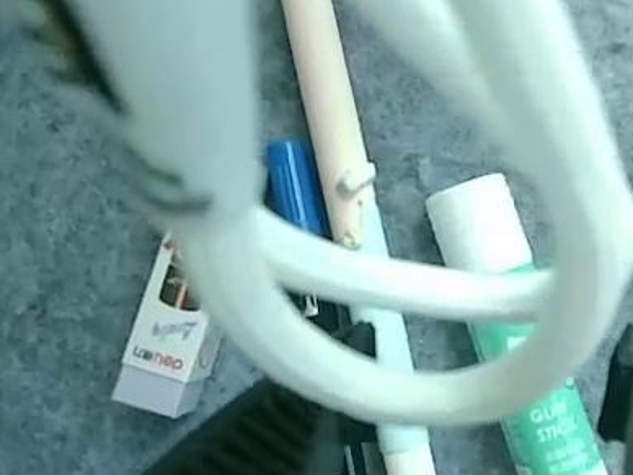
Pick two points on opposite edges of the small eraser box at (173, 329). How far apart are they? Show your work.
Actual size: about 1.9 cm
Endpoints: (136, 317), (218, 345)
Apparent size = sqrt((218 - 136)^2 + (345 - 317)^2) = 87 px
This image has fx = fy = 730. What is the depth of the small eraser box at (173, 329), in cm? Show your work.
Depth = focal length * actual size / apparent size = 730 * 1.9 / 87 = 15.9 cm
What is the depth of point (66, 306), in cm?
17.8
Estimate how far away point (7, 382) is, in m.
0.176
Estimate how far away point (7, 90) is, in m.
0.183
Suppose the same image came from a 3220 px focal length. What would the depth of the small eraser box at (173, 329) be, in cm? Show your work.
Depth = focal length * actual size / apparent size = 3220 * 1.9 / 87 = 70.3 cm
